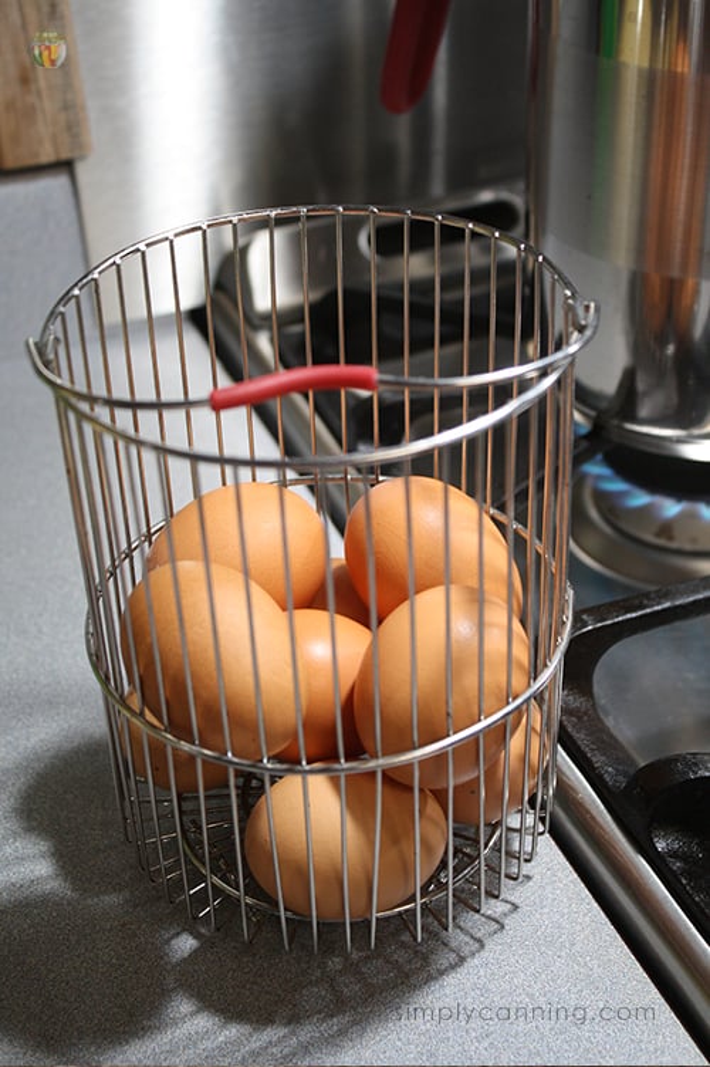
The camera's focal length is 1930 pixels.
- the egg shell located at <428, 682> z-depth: 54.2 centimetres
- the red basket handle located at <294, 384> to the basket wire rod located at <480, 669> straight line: 9.6 centimetres
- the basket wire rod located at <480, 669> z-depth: 53.8 centimetres
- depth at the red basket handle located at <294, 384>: 51.3 centimetres
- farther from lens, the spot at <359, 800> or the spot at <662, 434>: The spot at <662, 434>
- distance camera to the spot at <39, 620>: 74.3 centimetres
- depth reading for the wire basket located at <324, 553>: 60.6 centimetres
